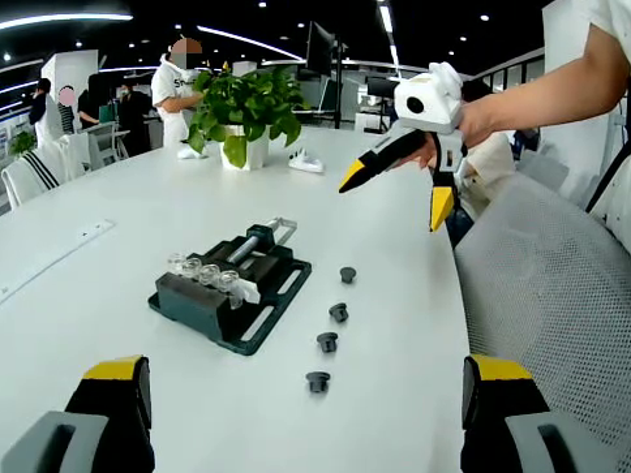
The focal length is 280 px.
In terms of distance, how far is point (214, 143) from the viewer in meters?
1.163

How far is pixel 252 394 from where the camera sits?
0.185 m

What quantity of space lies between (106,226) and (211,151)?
27.19 inches

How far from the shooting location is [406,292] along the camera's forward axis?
312mm

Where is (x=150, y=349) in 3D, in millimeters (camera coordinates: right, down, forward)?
(-151, 104, 205)

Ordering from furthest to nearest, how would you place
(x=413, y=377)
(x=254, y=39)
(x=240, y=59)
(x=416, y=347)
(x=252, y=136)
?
1. (x=240, y=59)
2. (x=254, y=39)
3. (x=252, y=136)
4. (x=416, y=347)
5. (x=413, y=377)

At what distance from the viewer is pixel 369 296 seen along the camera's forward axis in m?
0.303

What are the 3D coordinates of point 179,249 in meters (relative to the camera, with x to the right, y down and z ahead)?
(-0.197, 0.018, 0.364)

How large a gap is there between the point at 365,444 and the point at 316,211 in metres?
0.406

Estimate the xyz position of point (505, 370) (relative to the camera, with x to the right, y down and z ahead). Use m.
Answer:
(0.072, 0.049, 0.076)

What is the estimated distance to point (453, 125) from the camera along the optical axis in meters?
0.280

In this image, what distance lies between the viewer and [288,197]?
1.866 ft

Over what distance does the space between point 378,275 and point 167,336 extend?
255mm

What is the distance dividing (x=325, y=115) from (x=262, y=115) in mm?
1283

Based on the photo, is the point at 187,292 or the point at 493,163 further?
the point at 493,163

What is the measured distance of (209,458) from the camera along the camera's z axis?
13.0 cm

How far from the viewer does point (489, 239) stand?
33.8cm

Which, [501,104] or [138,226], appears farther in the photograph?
[138,226]

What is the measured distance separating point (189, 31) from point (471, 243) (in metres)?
5.254

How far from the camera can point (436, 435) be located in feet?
0.504

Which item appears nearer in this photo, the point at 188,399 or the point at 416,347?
the point at 188,399

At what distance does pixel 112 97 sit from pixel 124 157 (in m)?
1.106

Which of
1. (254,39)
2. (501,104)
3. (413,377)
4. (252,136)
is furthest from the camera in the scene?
(254,39)
